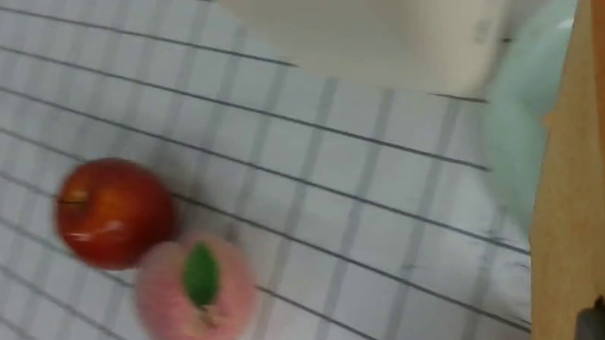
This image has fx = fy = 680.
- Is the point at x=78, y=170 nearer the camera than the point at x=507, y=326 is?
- no
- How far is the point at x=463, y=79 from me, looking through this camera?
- I'd estimate 0.403 metres.
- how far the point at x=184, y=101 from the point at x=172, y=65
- Best guess: 0.038 metres.
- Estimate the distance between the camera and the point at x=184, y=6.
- Approximately 0.595 metres.
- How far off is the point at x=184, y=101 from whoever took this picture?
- It's 0.567 metres away.
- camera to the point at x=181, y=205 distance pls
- 0.541 metres from the camera.
